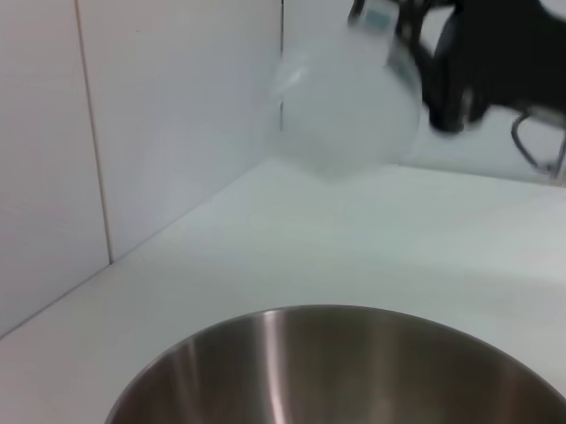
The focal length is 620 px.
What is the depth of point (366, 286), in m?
0.569
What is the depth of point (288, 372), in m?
0.386
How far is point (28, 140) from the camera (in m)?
0.474
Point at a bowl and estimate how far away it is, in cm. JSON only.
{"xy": [277, 381], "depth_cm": 38.4}
